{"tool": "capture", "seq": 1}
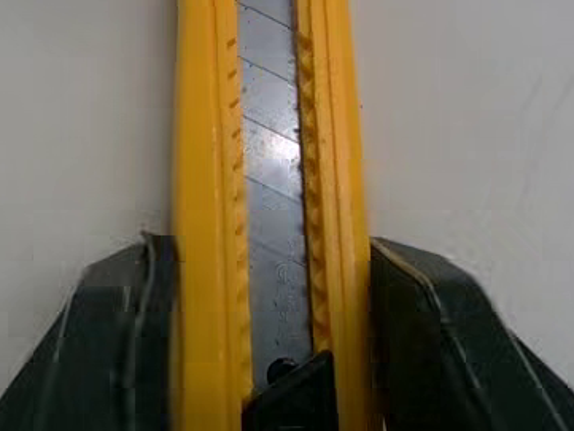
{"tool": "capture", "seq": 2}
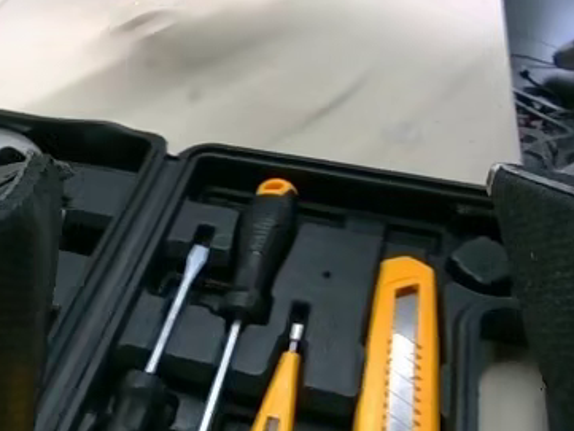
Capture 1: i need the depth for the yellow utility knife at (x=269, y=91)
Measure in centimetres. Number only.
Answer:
10.2
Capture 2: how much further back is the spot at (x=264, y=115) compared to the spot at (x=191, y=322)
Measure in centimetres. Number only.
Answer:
14.9
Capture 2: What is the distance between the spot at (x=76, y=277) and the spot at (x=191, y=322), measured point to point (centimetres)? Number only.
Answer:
5.8
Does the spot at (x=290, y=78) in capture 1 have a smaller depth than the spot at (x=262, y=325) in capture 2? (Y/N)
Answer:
Y
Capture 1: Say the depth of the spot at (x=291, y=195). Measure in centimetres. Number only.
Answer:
9.9
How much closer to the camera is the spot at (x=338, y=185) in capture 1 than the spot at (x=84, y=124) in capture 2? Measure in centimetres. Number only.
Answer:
24.4
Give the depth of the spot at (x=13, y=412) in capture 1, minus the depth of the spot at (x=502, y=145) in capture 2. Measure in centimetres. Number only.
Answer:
-33.3
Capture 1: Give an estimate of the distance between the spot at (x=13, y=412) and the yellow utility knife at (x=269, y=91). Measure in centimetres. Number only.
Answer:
6.3
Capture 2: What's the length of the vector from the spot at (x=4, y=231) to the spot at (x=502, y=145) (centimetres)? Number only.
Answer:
36.5
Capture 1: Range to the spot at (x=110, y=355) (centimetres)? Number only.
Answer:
6.2
